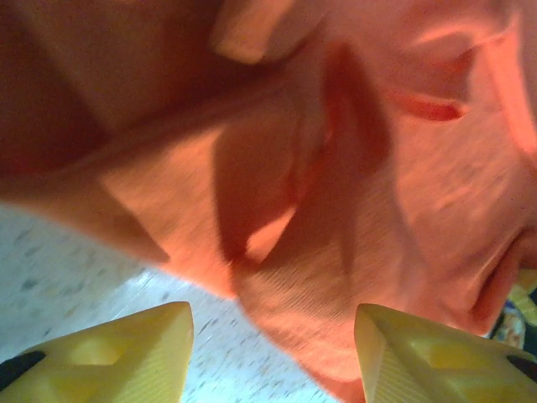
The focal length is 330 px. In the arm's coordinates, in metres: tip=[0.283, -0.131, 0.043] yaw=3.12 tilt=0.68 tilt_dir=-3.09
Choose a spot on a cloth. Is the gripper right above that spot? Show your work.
Cloth: pixel (269, 214)
Where the gripper would land: (244, 294)
Error right in the picture ≈ 0.017 m
Error up in the picture ≈ 0.020 m
Picture right, in the arm's axes = (cos(yaw), sin(yaw)) = (cos(3.12), sin(3.12)) = (-1.000, 0.022)
Picture up, in the arm's axes = (-sin(yaw), cos(yaw)) = (-0.022, -1.000)
Move = error right × picture right + error up × picture up = 0.017 × (-1.000, 0.022) + 0.020 × (-0.022, -1.000) = (-0.017, -0.020) m
Goal = tip + move = (0.283, -0.131) + (-0.017, -0.020) = (0.266, -0.151) m
Length of the move = √((-0.017)² + (-0.020)²) = 0.026 m
Lined up (within 0.02 m)? 0.026 ≥ 0.02, so no
